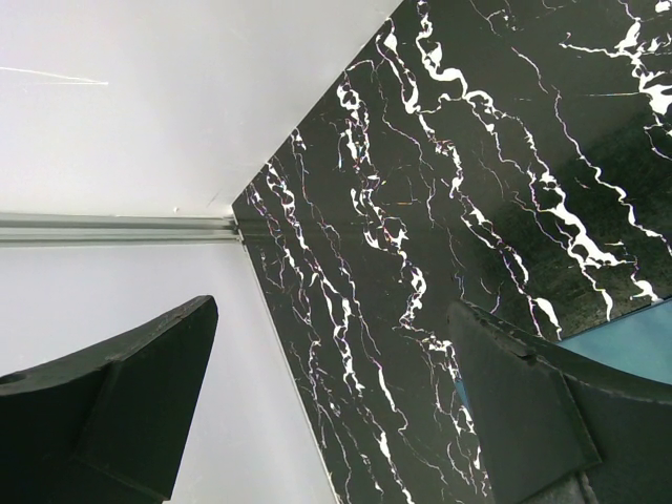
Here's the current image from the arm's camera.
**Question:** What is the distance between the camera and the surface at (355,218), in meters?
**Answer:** 0.481 meters

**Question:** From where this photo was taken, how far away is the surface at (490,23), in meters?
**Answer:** 0.363 meters

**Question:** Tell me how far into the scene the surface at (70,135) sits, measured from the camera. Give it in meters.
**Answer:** 0.407 meters

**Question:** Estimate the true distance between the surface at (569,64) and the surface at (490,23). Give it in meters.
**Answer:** 0.084 meters

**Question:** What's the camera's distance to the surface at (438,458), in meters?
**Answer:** 0.416 meters

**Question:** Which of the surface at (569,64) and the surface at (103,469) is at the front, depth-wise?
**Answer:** The surface at (103,469)

